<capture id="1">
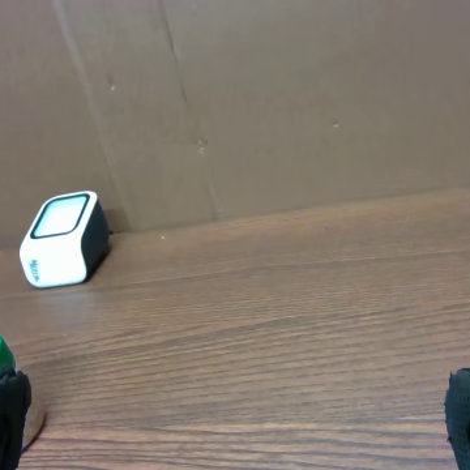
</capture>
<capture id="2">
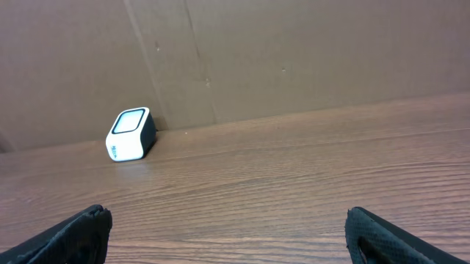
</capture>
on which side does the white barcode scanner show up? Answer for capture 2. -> left
